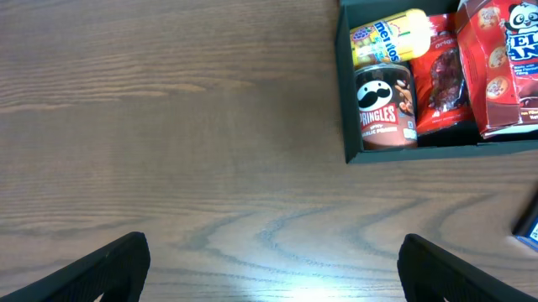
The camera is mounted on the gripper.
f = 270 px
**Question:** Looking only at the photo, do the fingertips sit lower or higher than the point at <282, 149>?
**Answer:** In the photo, the fingertips appear lower than the point at <282, 149>.

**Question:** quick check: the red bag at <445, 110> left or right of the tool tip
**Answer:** I'm going with right.

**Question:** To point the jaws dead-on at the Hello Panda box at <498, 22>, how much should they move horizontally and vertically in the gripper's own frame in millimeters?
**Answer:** Roughly 220 mm to the right and 70 mm up.

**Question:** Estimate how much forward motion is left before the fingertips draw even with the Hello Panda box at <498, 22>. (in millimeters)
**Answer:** 220 mm.

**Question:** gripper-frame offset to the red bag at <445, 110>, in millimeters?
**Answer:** In the end effector's own frame, reaching the red bag at <445, 110> takes a move of 207 mm to the right, 25 mm down and 239 mm forward.

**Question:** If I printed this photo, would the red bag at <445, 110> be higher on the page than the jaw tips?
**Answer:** Yes.

